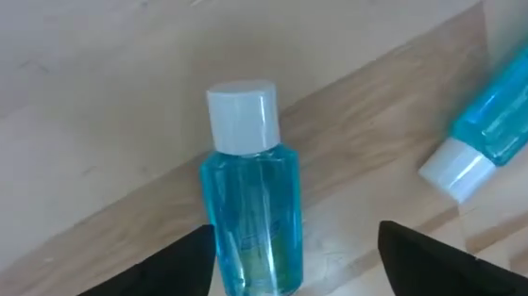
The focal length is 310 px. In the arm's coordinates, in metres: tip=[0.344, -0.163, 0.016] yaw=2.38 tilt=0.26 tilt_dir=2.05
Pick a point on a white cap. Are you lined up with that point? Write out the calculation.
White cap: pixel (242, 100)
Where the gripper would land: (296, 219)
Offset right in the image ~ -0.018 m
Offset up in the image ~ 0.044 m
Image right, in the arm's axes = (cos(yaw), sin(yaw)) = (cos(2.38), sin(2.38)) = (-0.724, 0.690)
Image up, in the arm's axes = (-sin(yaw), cos(yaw)) = (-0.690, -0.724)
Move = offset right * image right + offset up * image up = -0.018 * (-0.724, 0.690) + 0.044 * (-0.690, -0.724) = (-0.017, -0.044) m
New position = tip + move = (0.344, -0.163) + (-0.017, -0.044) = (0.327, -0.207) m
Distance to move = sqrt((-0.017)**2 + (-0.044)**2) = 0.047 m
Lined up (within 0.02 m)? 0.047 >= 0.02, so no
